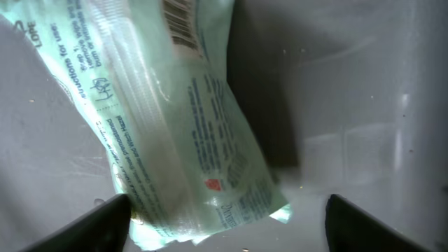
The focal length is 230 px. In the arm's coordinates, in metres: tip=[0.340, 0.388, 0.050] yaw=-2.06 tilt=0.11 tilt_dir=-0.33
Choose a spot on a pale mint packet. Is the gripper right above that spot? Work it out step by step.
Pale mint packet: at (133, 52)
Going straight down, the gripper lands at: (222, 207)
Offset right in the image: about -0.029 m
Offset up in the image: about 0.061 m
Image right, in the arm's axes = (cos(yaw), sin(yaw)) = (cos(-2.06), sin(-2.06)) = (-0.470, -0.883)
Image up, in the arm's axes = (-sin(yaw), cos(yaw)) = (0.883, -0.470)
Move = offset right * image right + offset up * image up = -0.029 * (-0.470, -0.883) + 0.061 * (0.883, -0.470) = (0.067, -0.003) m
Goal = tip + move = (0.340, 0.388) + (0.067, -0.003) = (0.407, 0.385) m
Distance to move = sqrt(0.067^2 + (-0.003)^2) = 0.067 m
Lined up (within 0.02 m)? 0.067 >= 0.02, so no
